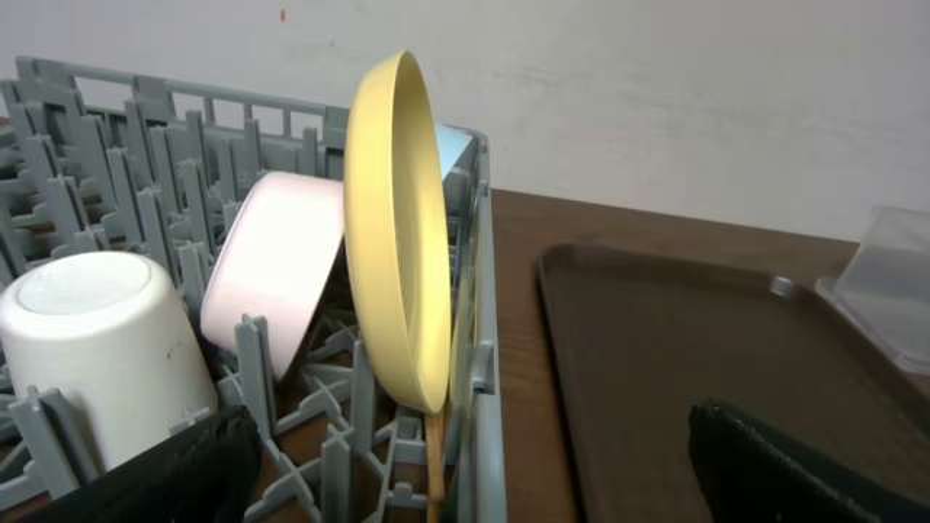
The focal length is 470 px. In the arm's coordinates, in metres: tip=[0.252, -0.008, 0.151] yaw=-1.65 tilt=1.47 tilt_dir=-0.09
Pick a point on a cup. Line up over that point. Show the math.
Cup: pixel (98, 339)
Going straight down, the gripper lands: below the image
Error right in the image ≈ -0.133 m
Error up in the image ≈ 0.075 m
Image right, in the arm's axes = (cos(yaw), sin(yaw)) = (cos(-1.65), sin(-1.65)) = (-0.079, -0.997)
Image up, in the arm's axes = (-sin(yaw), cos(yaw)) = (0.997, -0.079)
Move = error right × image right + error up × image up = -0.133 × (-0.079, -0.997) + 0.075 × (0.997, -0.079) = (0.085, 0.127) m
Target = tip + move = (0.252, -0.008) + (0.085, 0.127) = (0.337, 0.119) m
Length of the move = √(0.085² + 0.127²) = 0.153 m
Lined up already (within 0.02 m)? 0.153 ≥ 0.02, so no
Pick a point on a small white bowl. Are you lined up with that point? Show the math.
Small white bowl: pixel (279, 253)
Going straight down, the gripper lands: below the image
Error right in the image ≈ -0.082 m
Error up in the image ≈ 0.131 m
Image right, in the arm's axes = (cos(yaw), sin(yaw)) = (cos(-1.65), sin(-1.65)) = (-0.079, -0.997)
Image up, in the arm's axes = (-sin(yaw), cos(yaw)) = (0.997, -0.079)
Move = error right × image right + error up × image up = -0.082 × (-0.079, -0.997) + 0.131 × (0.997, -0.079) = (0.137, 0.071) m
Target = tip + move = (0.252, -0.008) + (0.137, 0.071) = (0.389, 0.063) m
Length of the move = √(0.137² + 0.071²) = 0.154 m
Lined up (within 0.02 m)? 0.154 ≥ 0.02, so no
